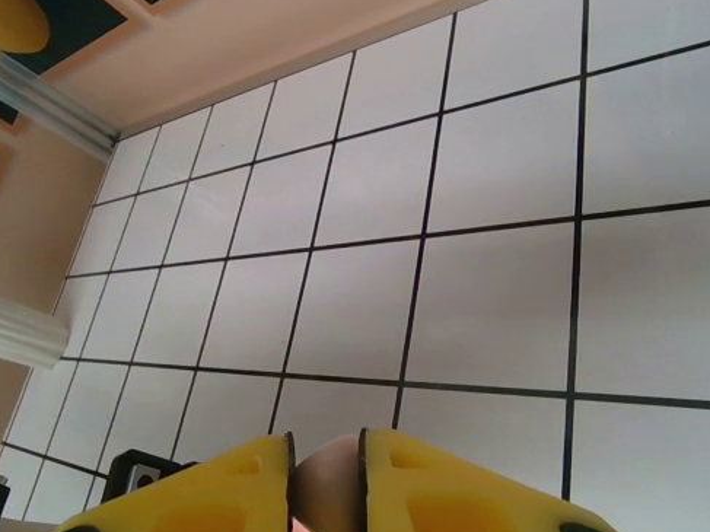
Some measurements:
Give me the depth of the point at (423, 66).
Approximately 45.8 cm.
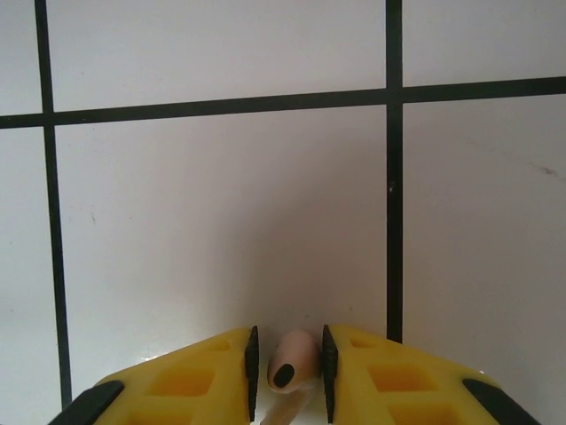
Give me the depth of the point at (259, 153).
Approximately 9.4 cm.
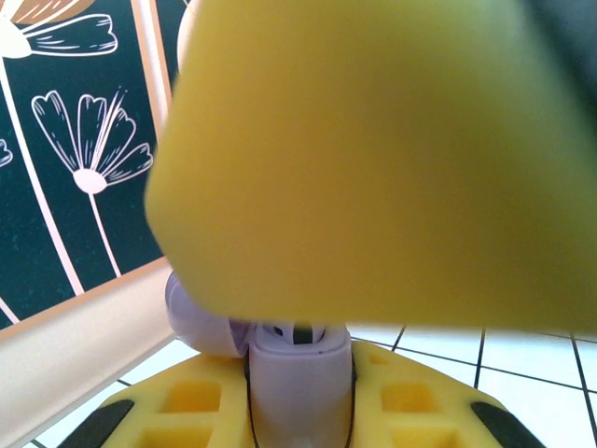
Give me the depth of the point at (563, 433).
Approximately 33.6 cm.
